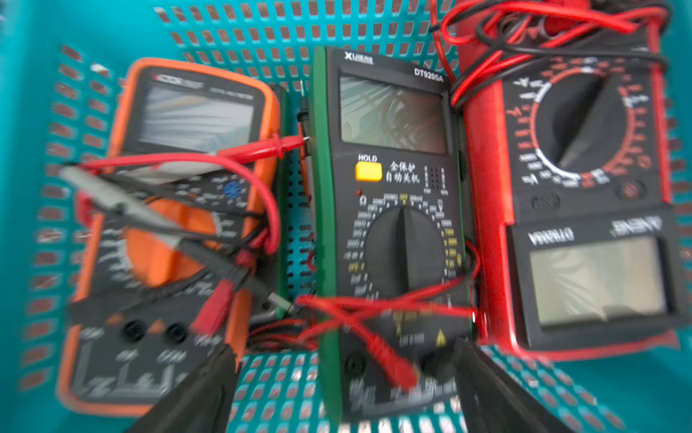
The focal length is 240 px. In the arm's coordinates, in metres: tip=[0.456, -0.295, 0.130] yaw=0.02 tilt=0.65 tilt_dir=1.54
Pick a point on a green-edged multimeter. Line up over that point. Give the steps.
Green-edged multimeter: at (393, 224)
Going straight down, the gripper lands at: (344, 346)
Error right in the picture ≈ 0.024 m
Error up in the picture ≈ 0.049 m
Picture right, in the arm's axes = (cos(yaw), sin(yaw)) = (cos(0.02), sin(0.02)) = (1.000, 0.020)
Picture up, in the arm's axes = (-sin(yaw), cos(yaw)) = (-0.020, 1.000)
Move = error right × picture right + error up × picture up = 0.024 × (1.000, 0.020) + 0.049 × (-0.020, 1.000) = (0.023, 0.049) m
Goal = tip + move = (0.456, -0.295) + (0.023, 0.049) = (0.479, -0.246) m
Distance to move = √(0.023² + 0.049²) = 0.054 m
Lined up before moving (within 0.02 m)? 0.054 ≥ 0.02, so no
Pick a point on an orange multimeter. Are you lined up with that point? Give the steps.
Orange multimeter: at (179, 224)
Going straight down, the gripper lands at: (344, 346)
Error right in the picture ≈ -0.080 m
Error up in the picture ≈ 0.050 m
Picture right, in the arm's axes = (cos(yaw), sin(yaw)) = (cos(0.02), sin(0.02)) = (1.000, 0.020)
Picture up, in the arm's axes = (-sin(yaw), cos(yaw)) = (-0.020, 1.000)
Move = error right × picture right + error up × picture up = -0.080 × (1.000, 0.020) + 0.050 × (-0.020, 1.000) = (-0.081, 0.048) m
Goal = tip + move = (0.456, -0.295) + (-0.081, 0.048) = (0.375, -0.247) m
Distance to move = √((-0.081)² + 0.048²) = 0.094 m
Lined up (within 0.02 m)? 0.094 ≥ 0.02, so no
